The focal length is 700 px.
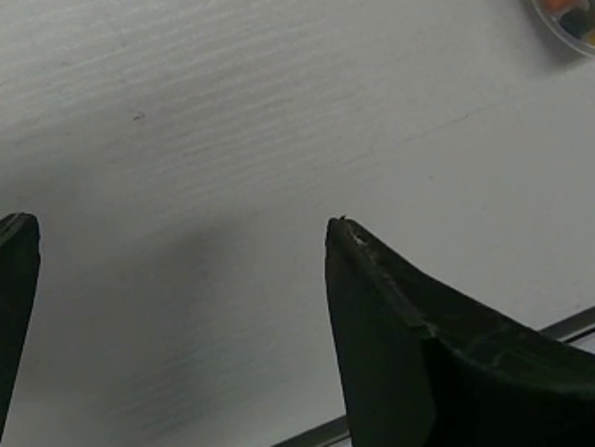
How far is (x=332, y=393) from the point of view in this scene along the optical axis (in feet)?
0.864

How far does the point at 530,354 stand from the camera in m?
0.082

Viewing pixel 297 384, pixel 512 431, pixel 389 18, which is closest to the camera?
pixel 512 431

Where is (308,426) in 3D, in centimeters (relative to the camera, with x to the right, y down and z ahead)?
(0.3, 7.4, 26.5)

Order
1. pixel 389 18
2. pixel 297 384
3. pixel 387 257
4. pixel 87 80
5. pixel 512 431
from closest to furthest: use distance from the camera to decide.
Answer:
pixel 512 431 < pixel 387 257 < pixel 87 80 < pixel 389 18 < pixel 297 384

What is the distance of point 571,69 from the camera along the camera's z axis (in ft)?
0.813

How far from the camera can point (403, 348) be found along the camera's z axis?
0.312 feet

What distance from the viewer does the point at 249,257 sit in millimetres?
233

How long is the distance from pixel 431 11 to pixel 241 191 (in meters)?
0.084

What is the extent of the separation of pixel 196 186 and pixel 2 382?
105mm

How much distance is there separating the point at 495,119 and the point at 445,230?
4.2 centimetres

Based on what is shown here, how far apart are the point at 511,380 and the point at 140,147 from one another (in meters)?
0.161

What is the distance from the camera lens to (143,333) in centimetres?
23.0

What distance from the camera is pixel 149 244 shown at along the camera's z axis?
0.220 metres

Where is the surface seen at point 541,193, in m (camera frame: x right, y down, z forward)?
(0.086, -0.012, 0.262)

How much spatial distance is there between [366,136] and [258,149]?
0.037 meters

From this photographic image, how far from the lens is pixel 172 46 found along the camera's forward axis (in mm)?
201

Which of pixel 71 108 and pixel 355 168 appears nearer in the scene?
pixel 71 108

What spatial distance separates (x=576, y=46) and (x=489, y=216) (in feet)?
0.212

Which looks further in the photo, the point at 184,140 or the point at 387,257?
the point at 184,140

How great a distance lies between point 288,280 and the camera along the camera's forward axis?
0.241 meters

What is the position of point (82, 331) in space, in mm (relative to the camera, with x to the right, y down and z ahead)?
(-70, 35, 223)

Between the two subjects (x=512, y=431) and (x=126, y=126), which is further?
(x=126, y=126)
